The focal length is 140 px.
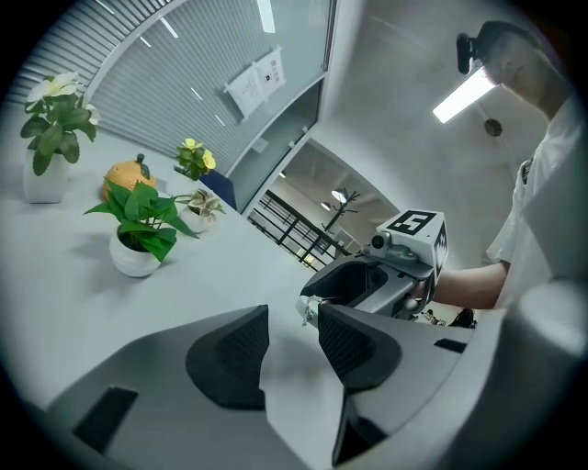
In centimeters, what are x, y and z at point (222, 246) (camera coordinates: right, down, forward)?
(-15.9, 1.9, 29.6)

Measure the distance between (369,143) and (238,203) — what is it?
236.8cm

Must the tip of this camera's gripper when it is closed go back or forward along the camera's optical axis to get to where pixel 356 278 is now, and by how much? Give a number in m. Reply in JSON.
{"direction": "forward", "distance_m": 0.070}

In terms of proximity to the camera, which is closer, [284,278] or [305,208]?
[284,278]

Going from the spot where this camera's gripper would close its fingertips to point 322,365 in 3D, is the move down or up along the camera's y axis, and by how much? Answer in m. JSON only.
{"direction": "down", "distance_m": 0.151}

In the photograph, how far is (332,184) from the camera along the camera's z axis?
121.42 inches

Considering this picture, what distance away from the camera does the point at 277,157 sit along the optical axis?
190.2 cm

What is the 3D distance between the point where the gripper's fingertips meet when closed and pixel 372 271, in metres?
0.11

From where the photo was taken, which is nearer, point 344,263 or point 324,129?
point 344,263

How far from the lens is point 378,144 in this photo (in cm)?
186.4

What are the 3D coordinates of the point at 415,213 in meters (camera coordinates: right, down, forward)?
(0.176, -0.036, 0.159)

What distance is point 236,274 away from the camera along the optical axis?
0.25 metres

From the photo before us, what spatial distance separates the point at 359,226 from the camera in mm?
3134

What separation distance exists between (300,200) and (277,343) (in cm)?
320.4

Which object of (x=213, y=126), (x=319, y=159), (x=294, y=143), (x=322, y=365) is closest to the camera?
(x=322, y=365)

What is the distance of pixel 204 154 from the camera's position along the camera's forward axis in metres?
0.28

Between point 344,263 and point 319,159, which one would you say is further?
point 319,159

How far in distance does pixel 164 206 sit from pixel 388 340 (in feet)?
0.69

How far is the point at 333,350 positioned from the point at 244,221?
0.57m

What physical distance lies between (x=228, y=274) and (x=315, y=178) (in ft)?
10.70

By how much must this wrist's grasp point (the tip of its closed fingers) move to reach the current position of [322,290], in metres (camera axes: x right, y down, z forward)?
(0.030, 0.013, 0.058)

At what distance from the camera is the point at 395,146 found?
1.81 metres

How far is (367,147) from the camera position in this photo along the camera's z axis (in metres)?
1.90

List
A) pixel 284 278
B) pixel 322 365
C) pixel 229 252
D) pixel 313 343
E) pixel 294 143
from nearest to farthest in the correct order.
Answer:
pixel 322 365 → pixel 313 343 → pixel 229 252 → pixel 284 278 → pixel 294 143

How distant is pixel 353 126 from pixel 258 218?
2404mm

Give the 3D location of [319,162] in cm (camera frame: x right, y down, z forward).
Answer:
(61.0, -176.0, 293.6)

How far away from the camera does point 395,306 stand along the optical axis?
0.357 ft
